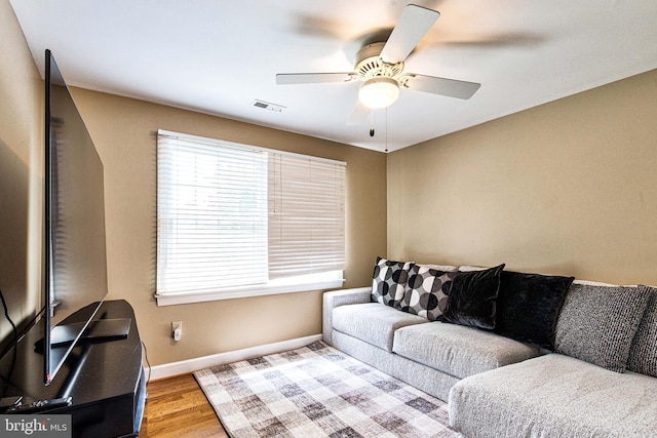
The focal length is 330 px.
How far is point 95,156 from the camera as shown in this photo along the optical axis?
1836 mm

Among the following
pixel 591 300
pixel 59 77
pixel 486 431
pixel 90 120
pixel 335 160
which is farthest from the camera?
pixel 335 160

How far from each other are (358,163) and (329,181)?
0.55 m

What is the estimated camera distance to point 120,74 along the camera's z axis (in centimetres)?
230

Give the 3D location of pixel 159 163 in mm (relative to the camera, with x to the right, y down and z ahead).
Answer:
(-1423, -467, 2775)

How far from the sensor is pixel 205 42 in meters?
1.92

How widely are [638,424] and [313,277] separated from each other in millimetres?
2769

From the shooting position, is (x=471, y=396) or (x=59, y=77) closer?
(x=59, y=77)

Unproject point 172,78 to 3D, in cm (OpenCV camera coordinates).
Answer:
(-112, -101, 237)

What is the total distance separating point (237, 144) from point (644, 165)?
3163 millimetres

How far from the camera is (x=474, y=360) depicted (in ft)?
6.95

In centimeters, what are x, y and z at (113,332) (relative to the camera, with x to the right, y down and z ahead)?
(-101, 53, 154)

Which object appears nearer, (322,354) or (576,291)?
(576,291)

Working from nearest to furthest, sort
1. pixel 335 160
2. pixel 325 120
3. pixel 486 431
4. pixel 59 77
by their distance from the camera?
1. pixel 59 77
2. pixel 486 431
3. pixel 325 120
4. pixel 335 160

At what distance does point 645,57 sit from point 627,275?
1.42 metres

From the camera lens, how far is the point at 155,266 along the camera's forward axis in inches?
108

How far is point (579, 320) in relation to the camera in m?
2.06

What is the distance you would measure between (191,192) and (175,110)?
2.41 feet

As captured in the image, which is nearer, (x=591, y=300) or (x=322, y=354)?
(x=591, y=300)

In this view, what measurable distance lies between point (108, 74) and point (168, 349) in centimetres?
217

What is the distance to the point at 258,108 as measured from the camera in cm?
290

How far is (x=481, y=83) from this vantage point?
2418 millimetres

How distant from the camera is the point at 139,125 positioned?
8.91 ft
